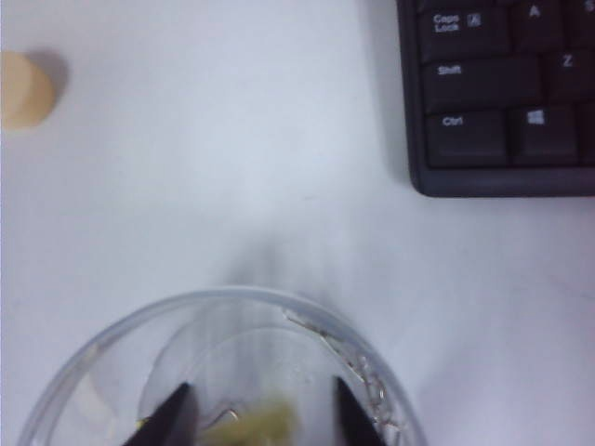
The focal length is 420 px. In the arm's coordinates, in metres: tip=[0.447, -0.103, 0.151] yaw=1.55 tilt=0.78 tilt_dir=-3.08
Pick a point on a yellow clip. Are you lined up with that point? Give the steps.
Yellow clip: at (267, 423)
Where the gripper would land if lowered straight down: (293, 372)
Offset right in the picture ≈ -0.009 m
Offset up in the picture ≈ -0.018 m
Picture right, in the arm's axes = (cos(yaw), sin(yaw)) = (cos(1.55), sin(1.55)) = (0.021, 1.000)
Picture up, in the arm's axes = (-sin(yaw), cos(yaw)) = (-1.000, 0.021)
Move = offset right × picture right + offset up × picture up = -0.009 × (0.021, 1.000) + (-0.018) × (-1.000, 0.021) = (0.018, -0.009) m
Goal = tip + move = (0.447, -0.103) + (0.018, -0.009) = (0.465, -0.112) m
Distance to move = √(0.018² + (-0.009)²) = 0.02012 m
Lined up (within 0.02 m)? 0.02012 ≥ 0.02, so no
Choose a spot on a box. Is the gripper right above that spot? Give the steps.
Box: at (83, 358)
Where the gripper would land if lowered straight down: (293, 372)
Offset right in the picture ≈ -0.083 m
Offset up in the picture ≈ 0.002 m
Picture right, in the arm's axes = (cos(yaw), sin(yaw)) = (cos(1.55), sin(1.55)) = (0.021, 1.000)
Picture up, in the arm's axes = (-sin(yaw), cos(yaw)) = (-1.000, 0.021)
Move = offset right × picture right + offset up × picture up = -0.083 × (0.021, 1.000) + 0.002 × (-1.000, 0.021) = (-0.004, -0.083) m
Goal = tip + move = (0.447, -0.103) + (-0.004, -0.083) = (0.443, -0.186) m
Distance to move = √((-0.004)² + (-0.083)²) = 0.083 m
Lined up (within 0.02 m)? 0.083 ≥ 0.02, so no
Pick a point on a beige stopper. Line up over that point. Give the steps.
Beige stopper: at (23, 87)
Where the gripper would land if lowered straight down: (293, 372)
Offset right in the picture ≈ -0.121 m
Offset up in the picture ≈ 0.115 m
Picture right, in the arm's axes = (cos(yaw), sin(yaw)) = (cos(1.55), sin(1.55)) = (0.021, 1.000)
Picture up, in the arm's axes = (-sin(yaw), cos(yaw)) = (-1.000, 0.021)
Move = offset right × picture right + offset up × picture up = -0.121 × (0.021, 1.000) + 0.115 × (-1.000, 0.021) = (-0.118, -0.119) m
Goal = tip + move = (0.447, -0.103) + (-0.118, -0.119) = (0.329, -0.222) m
Distance to move = √((-0.118)² + (-0.119)²) = 0.168 m
Lined up already (within 0.02 m)? 0.168 ≥ 0.02, so no
